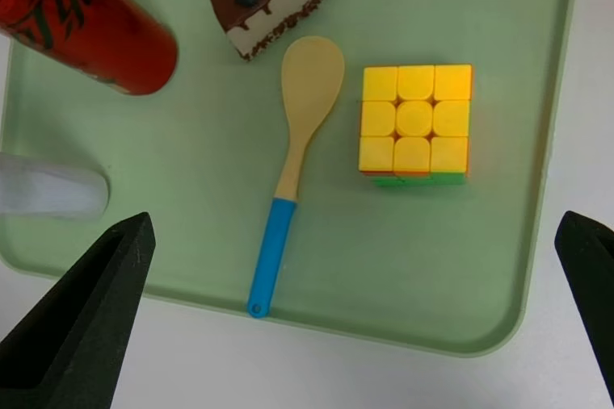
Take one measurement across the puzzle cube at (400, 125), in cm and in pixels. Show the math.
True size ≈ 5.4 cm
Edges: (361, 125), (468, 125)
Apparent size = 468 − 361 = 107 px
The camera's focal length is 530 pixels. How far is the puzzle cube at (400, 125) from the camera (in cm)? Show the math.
Depth = focal length × true size ÷ apparent size = 530 × 5.4 ÷ 107 = 26.7 cm
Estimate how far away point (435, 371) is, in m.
0.324
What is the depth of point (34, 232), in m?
0.398
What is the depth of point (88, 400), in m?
0.084
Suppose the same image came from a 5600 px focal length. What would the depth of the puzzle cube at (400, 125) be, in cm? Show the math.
Depth = focal length × true size ÷ apparent size = 5600 × 5.4 ÷ 107 = 282.6 cm
